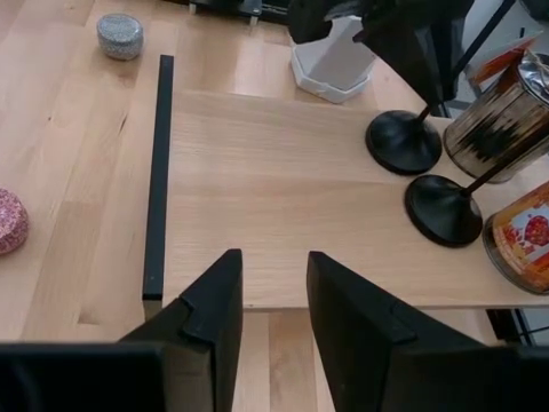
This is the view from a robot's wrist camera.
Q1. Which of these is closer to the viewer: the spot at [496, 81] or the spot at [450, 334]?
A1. the spot at [450, 334]

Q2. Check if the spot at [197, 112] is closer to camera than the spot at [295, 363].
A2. yes

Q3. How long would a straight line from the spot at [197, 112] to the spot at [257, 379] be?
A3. 254 millimeters

